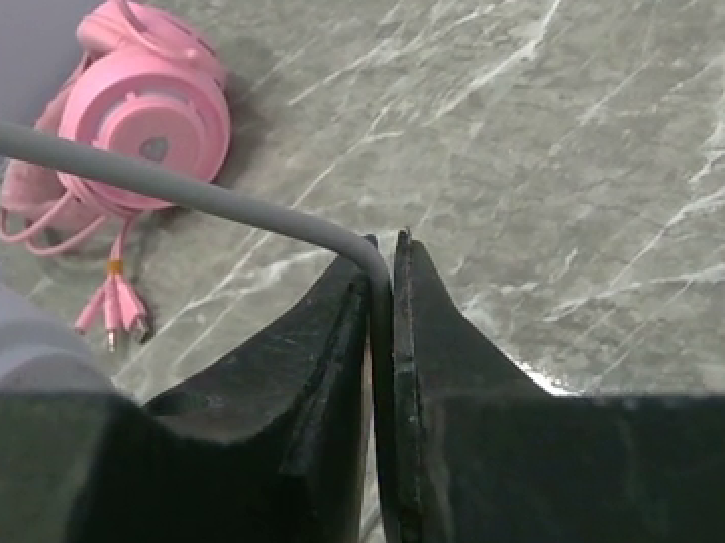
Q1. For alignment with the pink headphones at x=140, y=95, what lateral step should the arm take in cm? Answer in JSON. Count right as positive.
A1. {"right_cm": -16}

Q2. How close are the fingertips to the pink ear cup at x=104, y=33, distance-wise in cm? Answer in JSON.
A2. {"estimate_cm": 43}

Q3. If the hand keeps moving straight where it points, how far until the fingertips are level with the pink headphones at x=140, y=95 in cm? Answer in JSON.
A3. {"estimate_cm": 26}

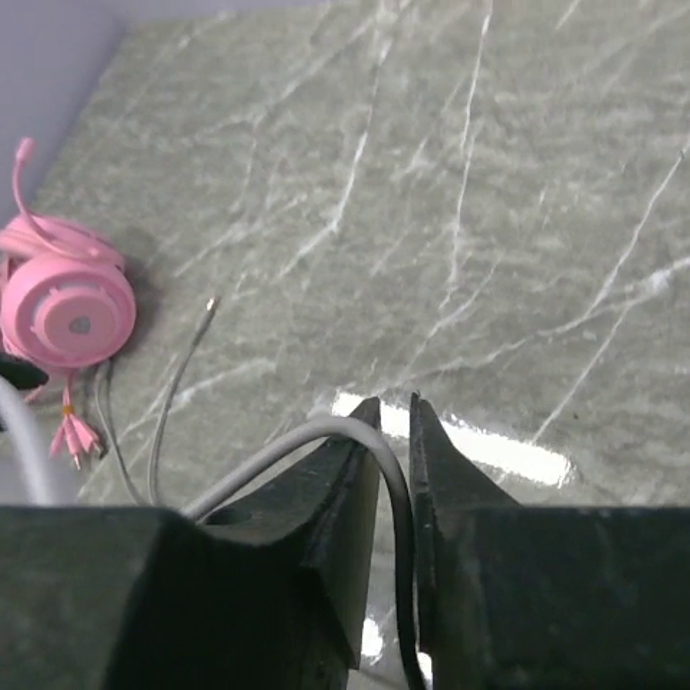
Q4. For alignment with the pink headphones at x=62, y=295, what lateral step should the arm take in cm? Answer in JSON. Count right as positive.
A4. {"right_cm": -29}

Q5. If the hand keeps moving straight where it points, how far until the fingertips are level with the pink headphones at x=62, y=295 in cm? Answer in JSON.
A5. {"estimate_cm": 25}

